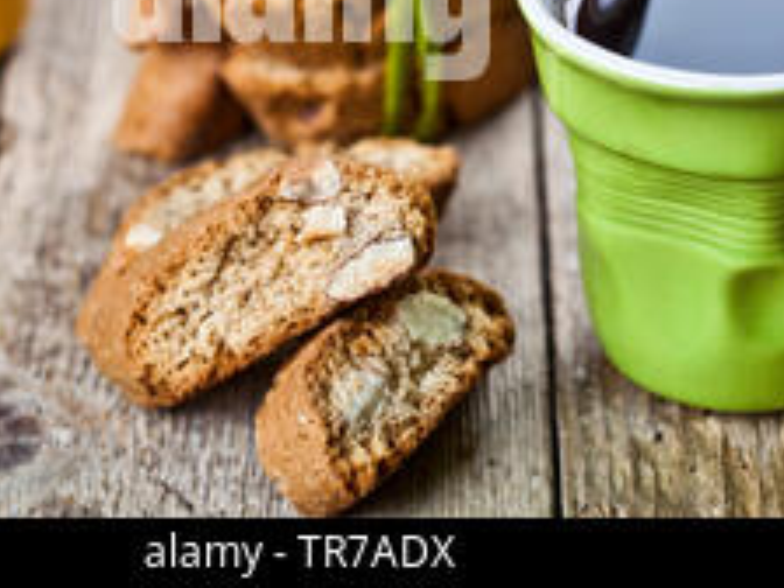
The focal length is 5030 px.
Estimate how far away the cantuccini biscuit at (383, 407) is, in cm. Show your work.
Edges: (278, 492), (486, 283)
Actual span ≈ 4.5 cm
Apparent span = √((486 − 278)² + (492 − 283)²) = 295 px
Depth = focal length × actual span / apparent span = 5030 × 4.5 / 295 = 76.7 cm
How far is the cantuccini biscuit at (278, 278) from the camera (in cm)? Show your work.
Edges: (94, 364), (418, 181)
Actual span ≈ 5.8 cm
Apparent span = √((418 − 94)² + (364 − 181)²) = 372 px
Depth = focal length × actual span / apparent span = 5030 × 5.8 / 372 = 78.4 cm
